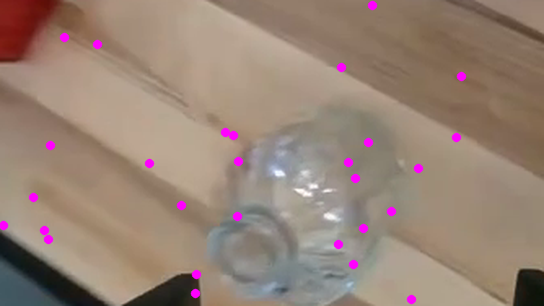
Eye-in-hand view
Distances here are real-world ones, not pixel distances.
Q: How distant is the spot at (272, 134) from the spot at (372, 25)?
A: 6.2 centimeters
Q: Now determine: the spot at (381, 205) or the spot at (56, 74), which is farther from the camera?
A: the spot at (56, 74)
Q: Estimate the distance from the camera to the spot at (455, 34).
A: 19.0 centimeters
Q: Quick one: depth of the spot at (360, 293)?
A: 23.5 centimeters
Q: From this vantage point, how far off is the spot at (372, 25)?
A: 20.2 centimeters
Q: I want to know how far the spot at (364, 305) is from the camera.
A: 23.6 centimeters
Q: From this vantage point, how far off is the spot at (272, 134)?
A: 23.2 centimeters
